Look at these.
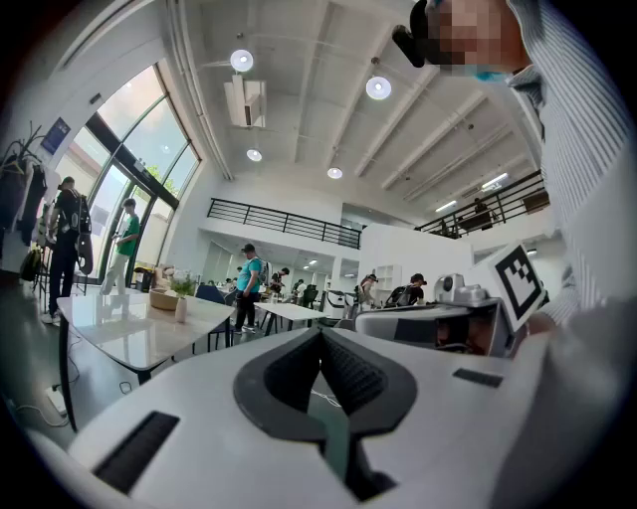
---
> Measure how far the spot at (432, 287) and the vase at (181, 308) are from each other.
roughly 11.9 ft
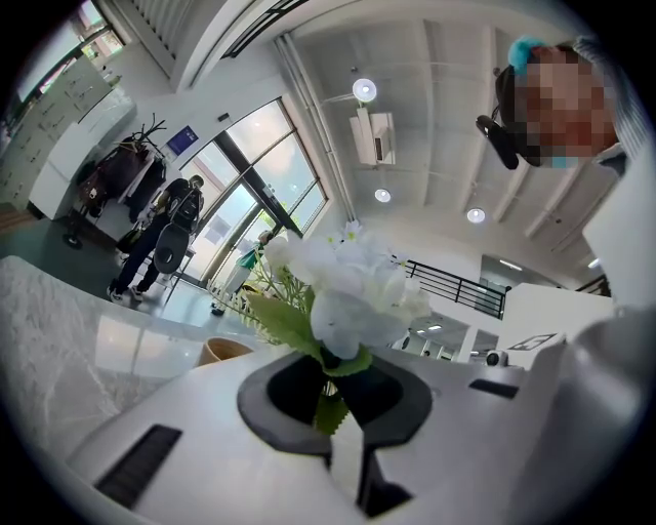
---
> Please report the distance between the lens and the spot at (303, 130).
roughly 10.6 ft
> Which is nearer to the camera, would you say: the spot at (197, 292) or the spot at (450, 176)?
the spot at (197, 292)
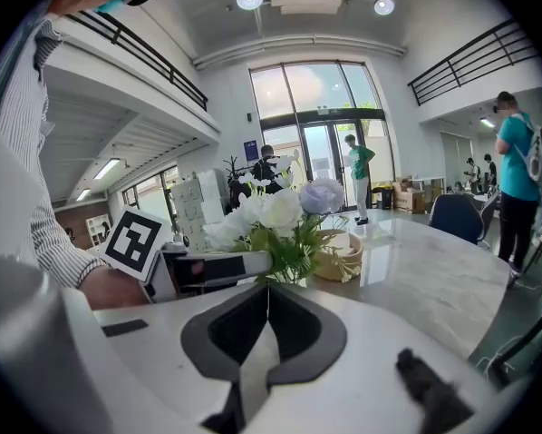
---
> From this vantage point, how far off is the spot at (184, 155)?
roughly 10.2 ft
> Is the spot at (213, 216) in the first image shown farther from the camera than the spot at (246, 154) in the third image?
yes
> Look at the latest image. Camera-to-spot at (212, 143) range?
roughly 9.5 ft
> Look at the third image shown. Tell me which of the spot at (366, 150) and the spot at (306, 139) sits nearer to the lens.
the spot at (366, 150)
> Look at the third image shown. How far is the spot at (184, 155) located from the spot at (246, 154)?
roughly 5.8 ft
